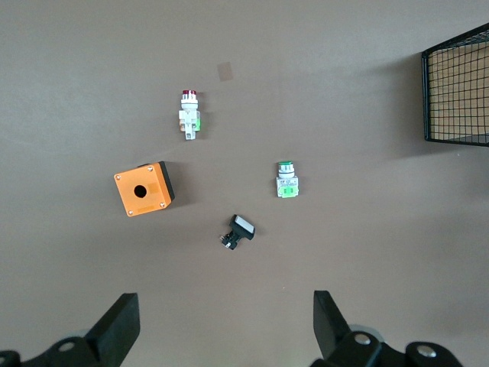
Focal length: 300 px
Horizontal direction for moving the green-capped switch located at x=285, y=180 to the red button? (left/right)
left
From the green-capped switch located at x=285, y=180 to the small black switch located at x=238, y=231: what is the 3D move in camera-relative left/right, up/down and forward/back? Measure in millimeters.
left 84, down 93, forward 15
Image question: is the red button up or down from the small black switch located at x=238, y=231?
up
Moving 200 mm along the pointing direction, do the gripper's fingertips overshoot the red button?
No
